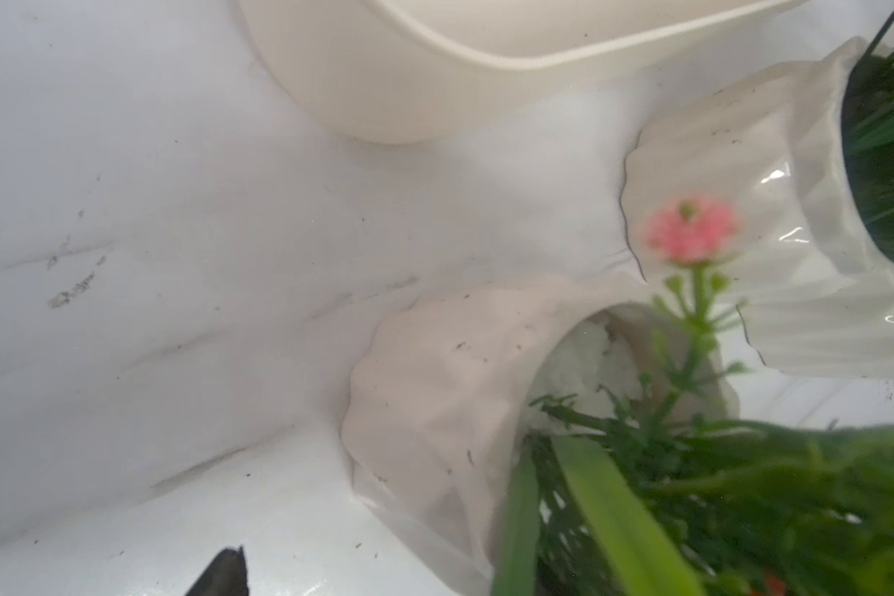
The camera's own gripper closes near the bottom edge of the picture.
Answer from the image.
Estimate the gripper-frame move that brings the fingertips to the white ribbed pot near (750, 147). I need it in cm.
Estimate: 13.7 cm to the right, 5.5 cm up and 12.3 cm forward.
